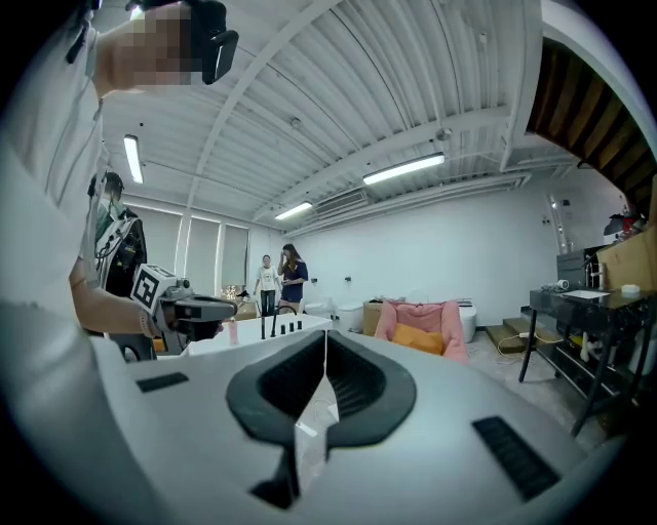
### In this picture, how far from the camera is the pink armchair at (425, 320)?
3.6ft

### In this picture, how far from the camera is the spot at pixel (361, 176)?
8.6ft

### In this picture, how far from the camera is the spot at pixel (284, 134)?
5.6ft

### In this picture, how far from the camera is the spot at pixel (386, 268)?
10.7ft

### In this picture, how far from the camera is the spot at pixel (423, 137)?
4.8ft

